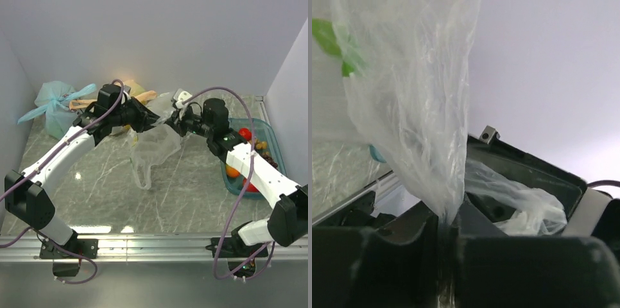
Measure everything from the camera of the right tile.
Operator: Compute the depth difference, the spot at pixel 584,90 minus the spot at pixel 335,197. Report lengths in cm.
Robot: roughly 9.0 centimeters
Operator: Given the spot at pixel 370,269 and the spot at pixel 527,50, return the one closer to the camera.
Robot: the spot at pixel 370,269
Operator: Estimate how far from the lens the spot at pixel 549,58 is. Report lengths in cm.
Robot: roughly 61.8 centimeters
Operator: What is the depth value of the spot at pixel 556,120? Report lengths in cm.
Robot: roughly 65.6 centimeters
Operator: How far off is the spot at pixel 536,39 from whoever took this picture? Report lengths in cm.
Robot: roughly 61.3 centimeters
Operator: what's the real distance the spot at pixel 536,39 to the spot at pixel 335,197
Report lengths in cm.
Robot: roughly 58.9 centimeters
